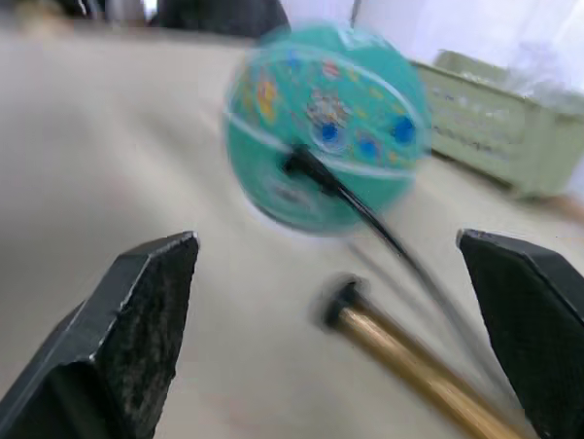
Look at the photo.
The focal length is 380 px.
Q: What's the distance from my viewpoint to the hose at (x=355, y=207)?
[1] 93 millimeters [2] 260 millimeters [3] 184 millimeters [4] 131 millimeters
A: 2
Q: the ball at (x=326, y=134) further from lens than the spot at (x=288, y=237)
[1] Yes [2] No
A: 2
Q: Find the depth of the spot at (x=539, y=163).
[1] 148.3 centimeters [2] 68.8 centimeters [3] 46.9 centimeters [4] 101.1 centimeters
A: 3
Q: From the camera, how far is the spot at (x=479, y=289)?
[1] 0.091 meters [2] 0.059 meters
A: 1
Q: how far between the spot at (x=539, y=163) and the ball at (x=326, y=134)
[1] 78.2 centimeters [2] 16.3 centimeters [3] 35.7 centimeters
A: 3
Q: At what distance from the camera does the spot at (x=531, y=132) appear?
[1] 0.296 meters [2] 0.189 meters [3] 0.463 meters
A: 3
